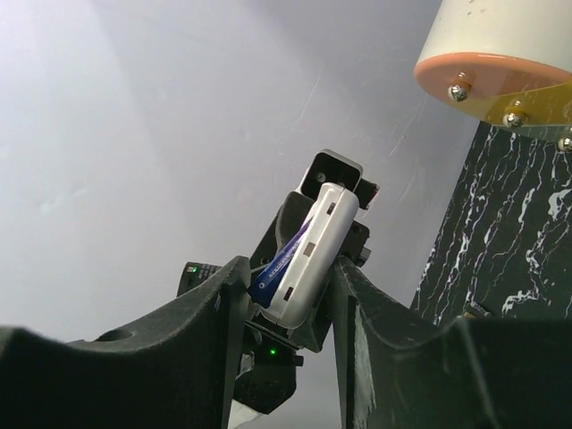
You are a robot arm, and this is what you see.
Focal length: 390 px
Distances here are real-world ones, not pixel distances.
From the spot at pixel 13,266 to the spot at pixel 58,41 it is forty centimetres.
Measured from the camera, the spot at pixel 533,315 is forty-seven centimetres away.
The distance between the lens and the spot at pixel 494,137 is sixty-six centimetres.
